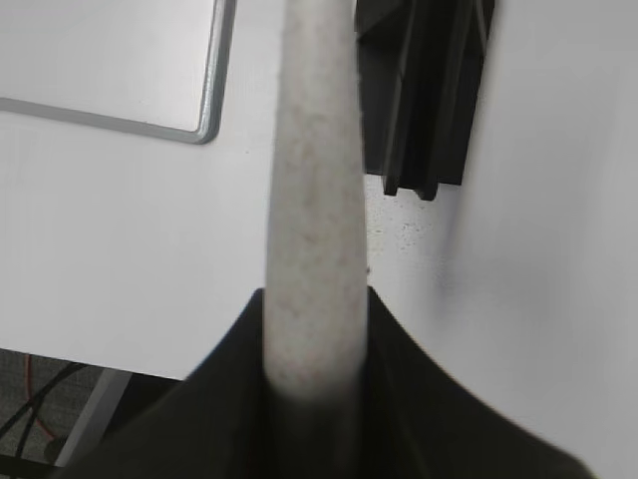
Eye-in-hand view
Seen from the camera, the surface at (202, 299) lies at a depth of 33.5 centimetres.
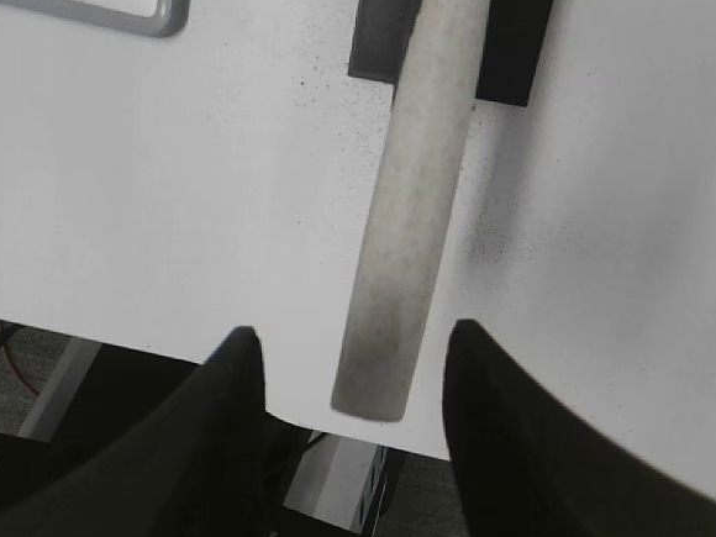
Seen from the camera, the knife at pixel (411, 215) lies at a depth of 13.4 centimetres.
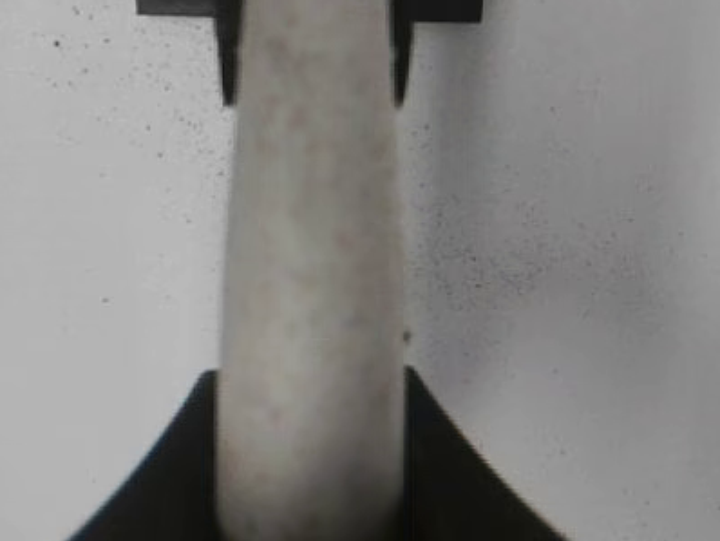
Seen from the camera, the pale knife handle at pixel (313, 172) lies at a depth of 8.1 centimetres.
